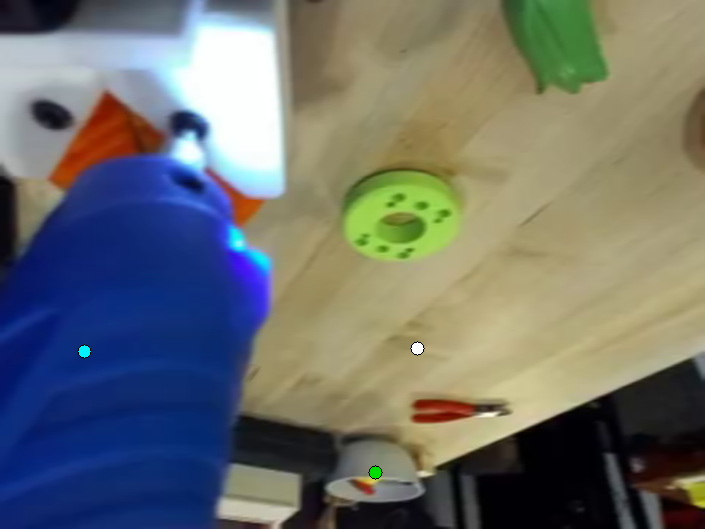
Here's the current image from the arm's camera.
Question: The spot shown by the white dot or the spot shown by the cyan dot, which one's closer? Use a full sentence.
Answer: Comparing the spot shown by the cyan dot with the spot shown by the white dot, the nearer to the camera is the spot shown by the cyan dot.

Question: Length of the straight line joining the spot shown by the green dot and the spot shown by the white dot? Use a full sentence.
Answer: The distance of the spot shown by the green dot from the spot shown by the white dot is about 0.284 metres.

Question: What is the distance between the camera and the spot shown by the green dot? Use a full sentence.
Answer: The spot shown by the green dot sits 0.805 metres from the camera.

